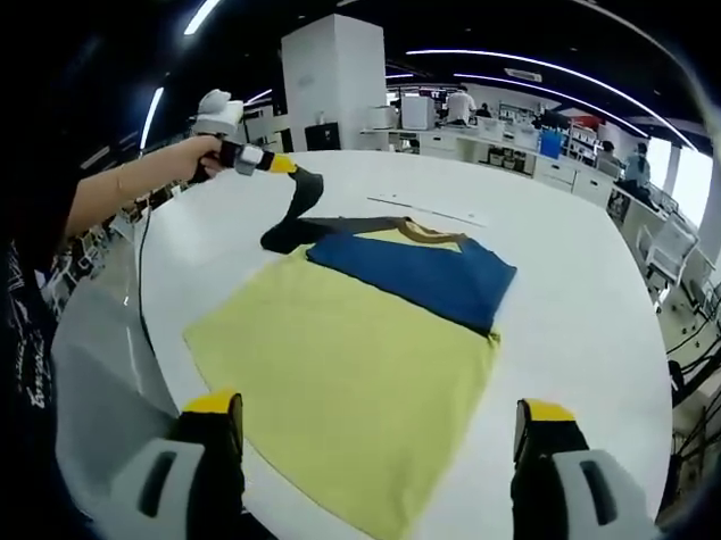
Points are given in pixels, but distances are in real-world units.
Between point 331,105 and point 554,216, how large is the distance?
2.779 m

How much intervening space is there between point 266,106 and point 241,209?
21.404 feet

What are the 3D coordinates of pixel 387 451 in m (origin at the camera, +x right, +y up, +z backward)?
(0.020, -0.149, -0.155)

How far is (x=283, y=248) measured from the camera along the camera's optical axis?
0.429 metres

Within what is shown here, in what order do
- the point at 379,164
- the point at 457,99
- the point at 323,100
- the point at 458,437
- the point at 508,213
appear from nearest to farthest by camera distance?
the point at 458,437
the point at 508,213
the point at 379,164
the point at 323,100
the point at 457,99

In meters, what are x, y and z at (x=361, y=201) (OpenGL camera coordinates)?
(0.000, 0.168, -0.574)

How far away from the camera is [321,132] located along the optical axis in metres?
2.442

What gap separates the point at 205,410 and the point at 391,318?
0.741 ft

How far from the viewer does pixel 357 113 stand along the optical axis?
253.1 centimetres

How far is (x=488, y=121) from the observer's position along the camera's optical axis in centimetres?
165.2

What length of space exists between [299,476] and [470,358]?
201 millimetres

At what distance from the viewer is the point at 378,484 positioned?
0.132 meters

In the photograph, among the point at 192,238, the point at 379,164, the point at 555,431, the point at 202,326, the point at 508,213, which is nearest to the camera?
the point at 555,431

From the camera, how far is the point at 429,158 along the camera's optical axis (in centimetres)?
95.7

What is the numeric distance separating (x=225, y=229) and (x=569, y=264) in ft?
2.563

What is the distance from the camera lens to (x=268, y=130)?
5.490 meters

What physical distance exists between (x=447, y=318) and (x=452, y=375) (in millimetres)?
74

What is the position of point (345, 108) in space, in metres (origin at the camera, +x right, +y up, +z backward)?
(-0.210, 1.925, -2.381)

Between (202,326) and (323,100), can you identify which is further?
(323,100)

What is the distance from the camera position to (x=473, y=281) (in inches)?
11.81

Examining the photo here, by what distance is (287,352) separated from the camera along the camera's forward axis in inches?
9.75

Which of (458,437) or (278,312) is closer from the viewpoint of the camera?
(458,437)

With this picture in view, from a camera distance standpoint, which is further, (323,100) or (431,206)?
(323,100)
